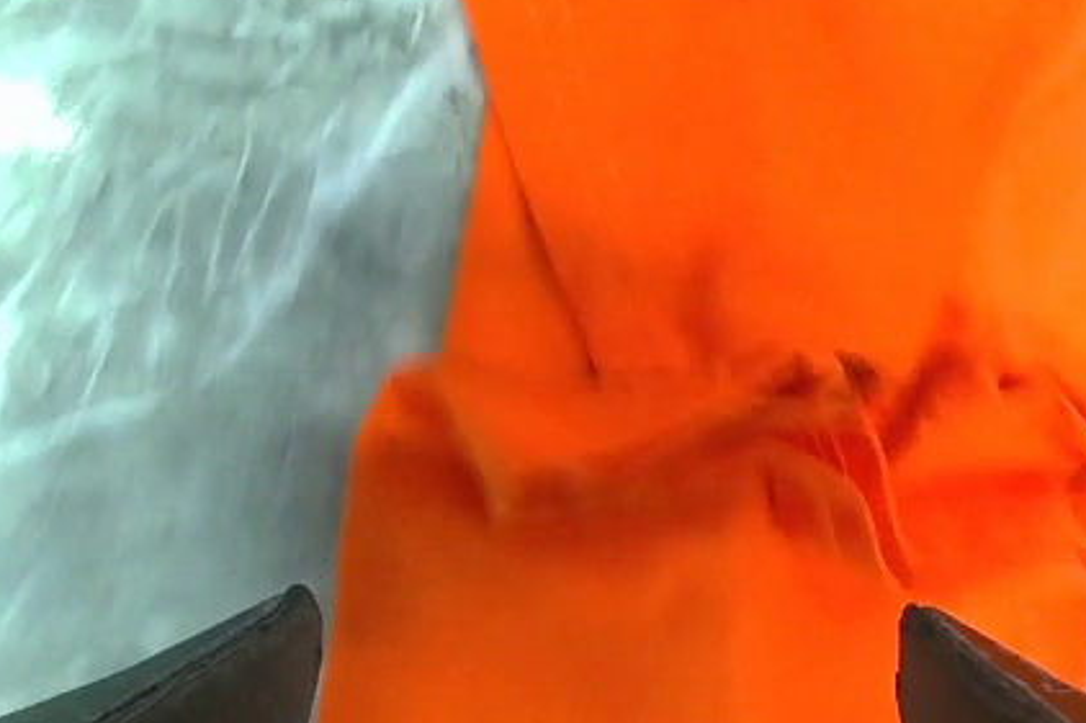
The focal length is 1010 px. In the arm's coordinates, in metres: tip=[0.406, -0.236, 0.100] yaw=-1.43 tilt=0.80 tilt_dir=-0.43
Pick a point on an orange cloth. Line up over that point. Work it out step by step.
Orange cloth: pixel (850, 150)
Where the gripper would land: (473, 531)
Offset right in the image ~ 0.089 m
Offset up in the image ~ 0.076 m
Image right, in the arm's axes = (cos(yaw), sin(yaw)) = (cos(-1.43), sin(-1.43)) = (0.140, -0.990)
Image up, in the arm's axes = (-sin(yaw), cos(yaw)) = (0.990, 0.140)
Move = offset right * image right + offset up * image up = 0.089 * (0.140, -0.990) + 0.076 * (0.990, 0.140) = (0.088, -0.077) m
Target = tip + move = (0.406, -0.236) + (0.088, -0.077) = (0.494, -0.313) m
Distance to move = sqrt(0.088**2 + (-0.077)**2) = 0.117 m
Lined up already (within 0.02 m)? 0.117 >= 0.02, so no
